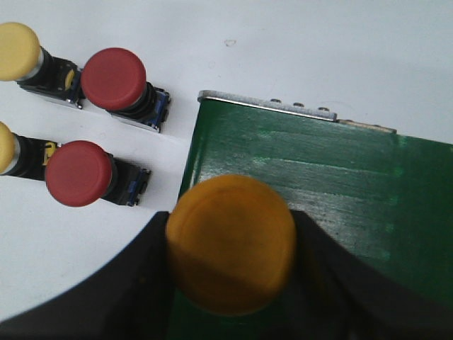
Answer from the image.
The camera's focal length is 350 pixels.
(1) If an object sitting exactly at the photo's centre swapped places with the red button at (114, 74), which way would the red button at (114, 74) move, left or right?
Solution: right
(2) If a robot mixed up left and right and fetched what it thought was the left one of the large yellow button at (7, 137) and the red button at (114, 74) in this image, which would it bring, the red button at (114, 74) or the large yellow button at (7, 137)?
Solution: the red button
